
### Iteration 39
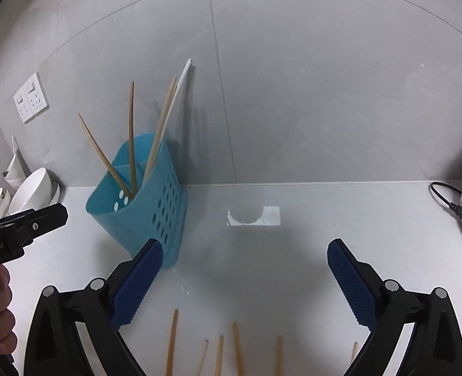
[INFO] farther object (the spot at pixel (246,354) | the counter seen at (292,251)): The counter seen at (292,251)
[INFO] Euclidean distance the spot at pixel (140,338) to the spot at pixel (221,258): 7 inches
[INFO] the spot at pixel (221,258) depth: 11 inches
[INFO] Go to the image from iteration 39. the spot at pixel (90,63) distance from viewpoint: 9 inches

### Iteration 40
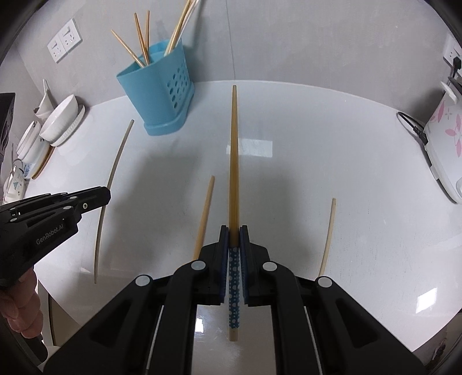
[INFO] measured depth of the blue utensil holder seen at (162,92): 9 inches
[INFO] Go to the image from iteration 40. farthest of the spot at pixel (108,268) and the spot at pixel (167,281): The spot at pixel (108,268)
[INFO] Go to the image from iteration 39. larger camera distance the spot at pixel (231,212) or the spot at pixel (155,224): The spot at pixel (231,212)

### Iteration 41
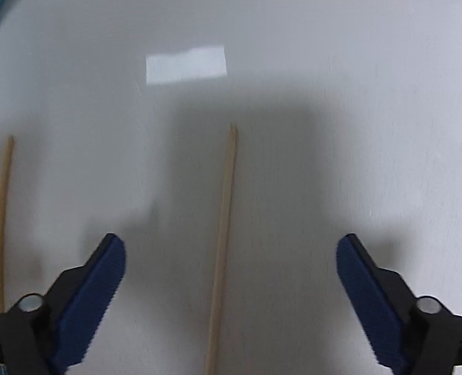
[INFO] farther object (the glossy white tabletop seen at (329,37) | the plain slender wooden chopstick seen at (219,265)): The glossy white tabletop
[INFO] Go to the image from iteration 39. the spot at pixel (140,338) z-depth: 8 inches

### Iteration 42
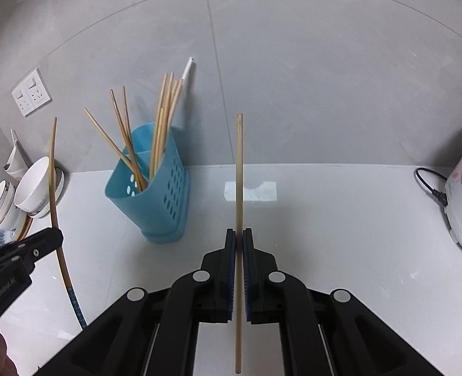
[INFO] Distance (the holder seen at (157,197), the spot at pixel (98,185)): 12 inches
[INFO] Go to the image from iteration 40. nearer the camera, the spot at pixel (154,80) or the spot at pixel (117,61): The spot at pixel (154,80)
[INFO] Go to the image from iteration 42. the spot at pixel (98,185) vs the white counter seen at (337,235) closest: The white counter seen at (337,235)
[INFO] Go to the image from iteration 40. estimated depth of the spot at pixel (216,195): 9 inches
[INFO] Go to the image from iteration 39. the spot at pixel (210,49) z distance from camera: 8 inches
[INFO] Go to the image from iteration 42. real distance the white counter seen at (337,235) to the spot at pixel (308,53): 11 inches
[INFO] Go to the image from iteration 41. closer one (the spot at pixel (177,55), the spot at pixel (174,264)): The spot at pixel (174,264)
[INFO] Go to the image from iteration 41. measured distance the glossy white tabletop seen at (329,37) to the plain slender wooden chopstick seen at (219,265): 7 inches
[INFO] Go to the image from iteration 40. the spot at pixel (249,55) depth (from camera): 11 inches
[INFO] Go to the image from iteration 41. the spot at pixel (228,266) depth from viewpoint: 6 inches
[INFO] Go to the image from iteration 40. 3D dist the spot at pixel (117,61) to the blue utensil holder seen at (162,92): 10 inches
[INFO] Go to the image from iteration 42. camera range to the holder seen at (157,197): 10 inches
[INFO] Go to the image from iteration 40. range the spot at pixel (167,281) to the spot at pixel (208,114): 12 inches
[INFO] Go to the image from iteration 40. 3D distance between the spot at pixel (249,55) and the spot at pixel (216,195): 11 inches
